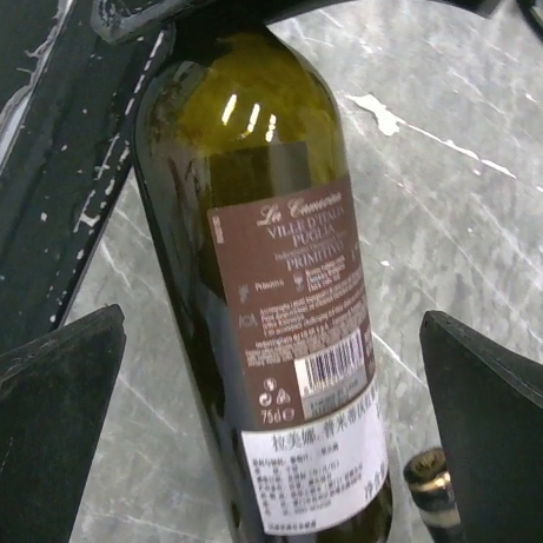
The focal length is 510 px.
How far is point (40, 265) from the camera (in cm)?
29.6
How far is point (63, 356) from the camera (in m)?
0.11
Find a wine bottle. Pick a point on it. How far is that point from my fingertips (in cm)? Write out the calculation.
Where the fingertips would meet: pixel (268, 322), depth ~ 14.9 cm
Wine bottle: pixel (243, 169), depth ~ 15.4 cm
Forward = object depth - fingertip depth = 15.4 - 14.9 = 0.5 cm
Right of the fingertips ~ -0.8 cm
Down from the fingertips ~ -4.5 cm
Straight-line distance = sqrt(forward**2 + right**2 + down**2) = sqrt(0.5**2 + (-0.8)**2 + (-4.5)**2) = 4.6 cm
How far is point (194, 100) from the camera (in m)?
0.16
